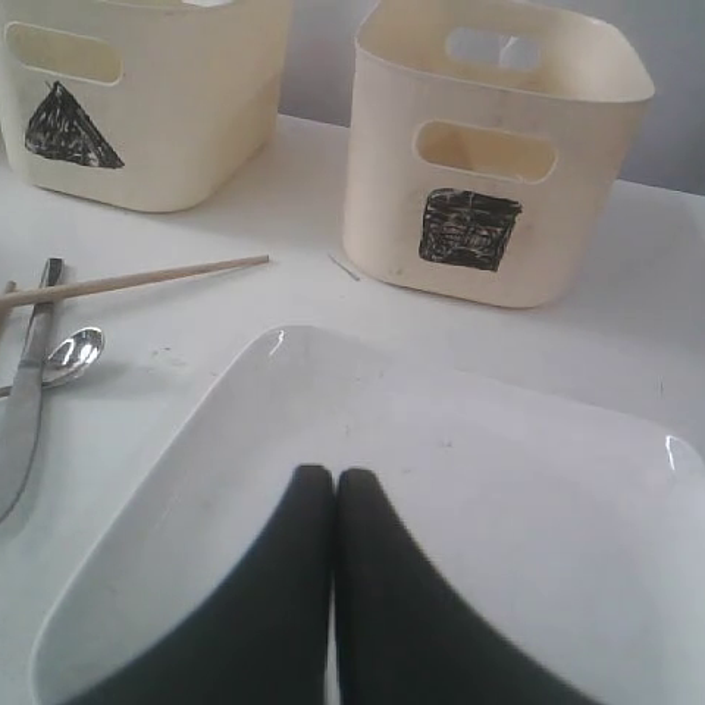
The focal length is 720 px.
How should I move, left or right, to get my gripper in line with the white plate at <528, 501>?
Right.

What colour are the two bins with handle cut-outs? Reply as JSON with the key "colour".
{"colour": "cream"}

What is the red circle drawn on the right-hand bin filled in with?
The shape on the right-hand bin is not a red circle but a roughly square patch scribbled in black.

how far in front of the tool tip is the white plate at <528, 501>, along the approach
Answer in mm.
188 mm.

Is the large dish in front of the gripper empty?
Yes, it's empty.

